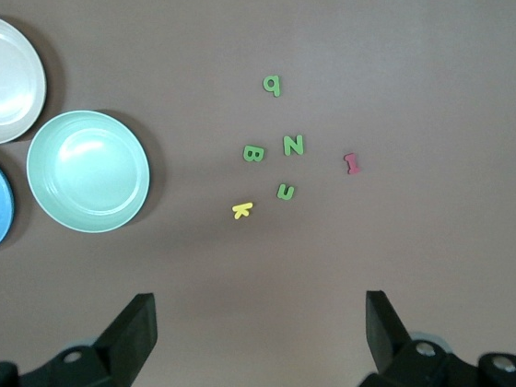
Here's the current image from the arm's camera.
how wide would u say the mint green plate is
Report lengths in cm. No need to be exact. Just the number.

19

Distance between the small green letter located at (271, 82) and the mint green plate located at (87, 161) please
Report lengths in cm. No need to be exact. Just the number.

33

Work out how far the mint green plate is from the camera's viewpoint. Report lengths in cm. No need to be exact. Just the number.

58

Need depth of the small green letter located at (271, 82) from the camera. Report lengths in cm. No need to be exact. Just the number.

56

